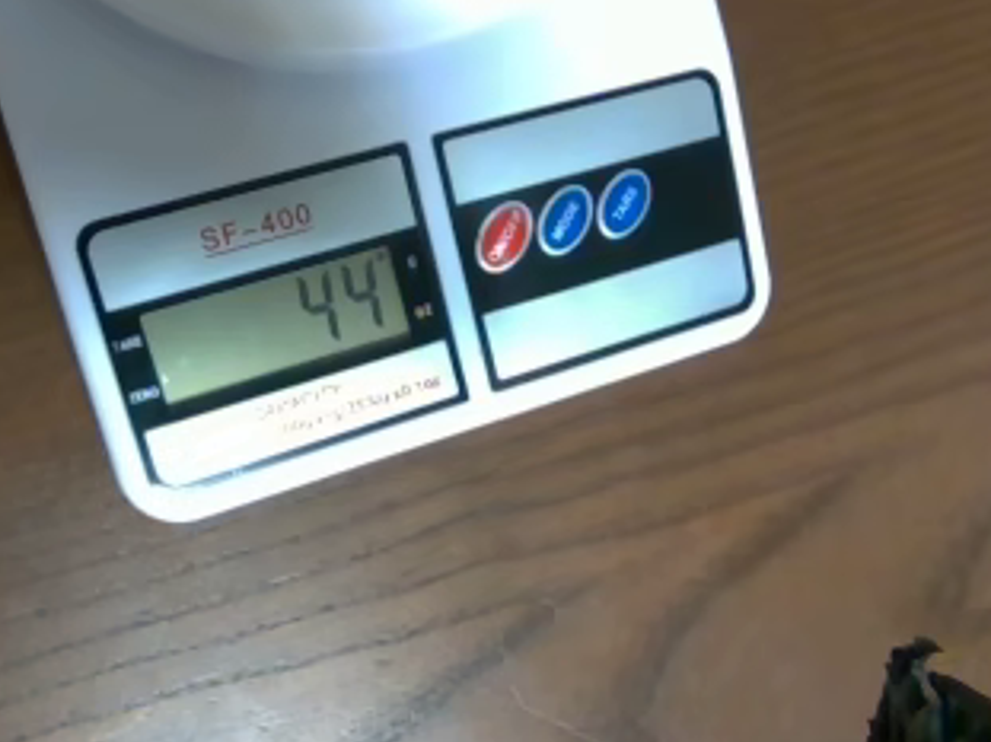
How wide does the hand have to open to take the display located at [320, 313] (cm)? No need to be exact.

I'd say 2 cm.

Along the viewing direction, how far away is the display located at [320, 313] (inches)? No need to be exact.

Approximately 8 in.

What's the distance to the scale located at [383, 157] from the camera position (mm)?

209 mm.

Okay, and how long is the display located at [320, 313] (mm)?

Probably 51 mm.

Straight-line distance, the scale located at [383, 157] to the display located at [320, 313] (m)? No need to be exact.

Close to 0.03 m.

